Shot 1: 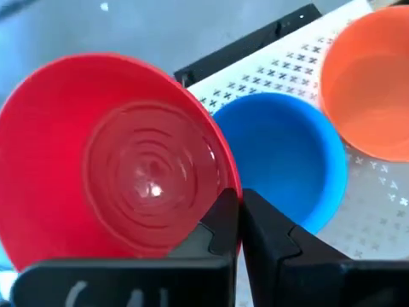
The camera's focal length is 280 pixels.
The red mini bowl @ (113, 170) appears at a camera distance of 153 mm.
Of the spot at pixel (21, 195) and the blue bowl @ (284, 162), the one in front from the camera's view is the spot at pixel (21, 195).
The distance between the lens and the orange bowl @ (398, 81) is 240 mm.
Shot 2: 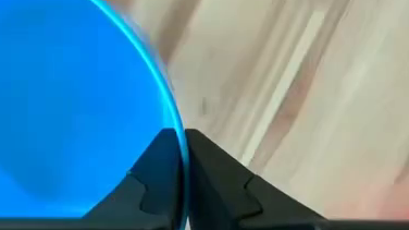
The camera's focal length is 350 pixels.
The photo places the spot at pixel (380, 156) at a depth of 297 mm.
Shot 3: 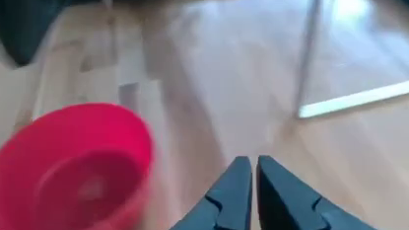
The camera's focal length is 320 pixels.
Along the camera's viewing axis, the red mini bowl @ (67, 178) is 282 mm out.
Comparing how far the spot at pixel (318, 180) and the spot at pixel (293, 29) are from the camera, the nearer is the spot at pixel (318, 180).
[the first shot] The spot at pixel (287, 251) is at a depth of 60 mm.
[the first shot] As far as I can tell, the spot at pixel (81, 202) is 154 mm from the camera.
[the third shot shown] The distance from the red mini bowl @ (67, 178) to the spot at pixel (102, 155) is 34 mm.
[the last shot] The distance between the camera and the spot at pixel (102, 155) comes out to 292 mm.
